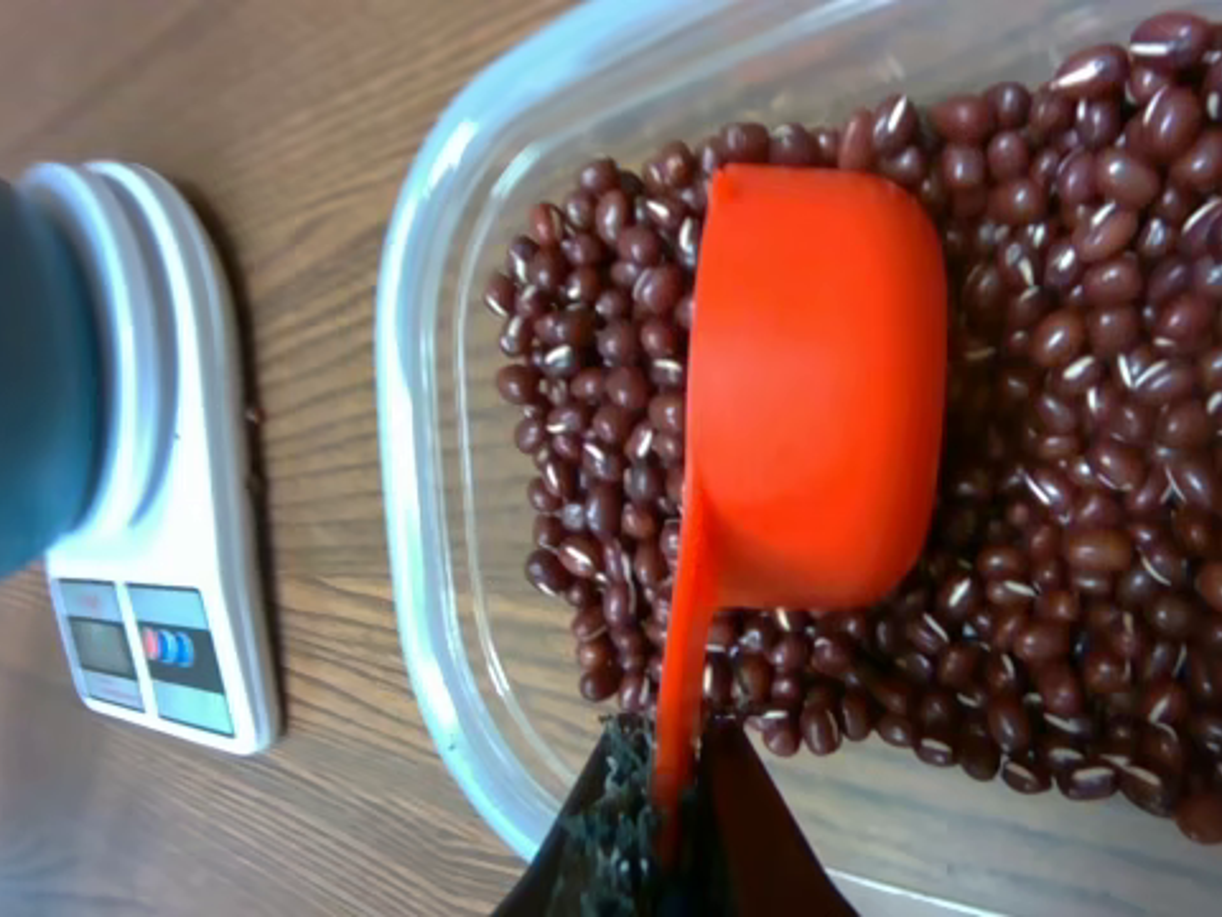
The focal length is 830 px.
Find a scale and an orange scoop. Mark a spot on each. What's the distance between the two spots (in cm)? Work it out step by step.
Scale: at (151, 571), depth ≈ 30.1 cm
Orange scoop: at (818, 301), depth ≈ 9.5 cm
Difference across the image ≈ 22.2 cm
Depth difference = 30.1 − 9.5 = 20.6 cm
Distance = √(difference across the image² + depth difference²) = √(22.2² + 20.6²) = 30.3 cm
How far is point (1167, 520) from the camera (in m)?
0.110
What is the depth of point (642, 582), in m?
0.134
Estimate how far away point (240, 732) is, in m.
0.285
